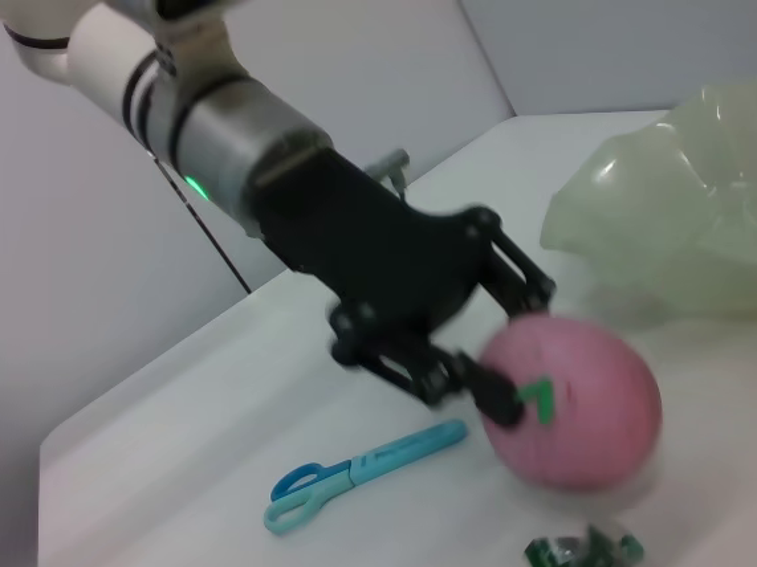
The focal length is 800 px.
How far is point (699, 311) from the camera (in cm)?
40.5
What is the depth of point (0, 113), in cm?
74.7
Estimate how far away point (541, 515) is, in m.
0.350
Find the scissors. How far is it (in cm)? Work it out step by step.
Location: (298, 496)
Opposite edges: (264, 515), (428, 428)
Apparent span = sqrt((428 - 264)**2 + (515 - 428)**2) = 186 px
True span ~ 10.3 cm
Distance = focal length * true span / apparent span = 800 * 10.3 / 186 = 44.3 cm
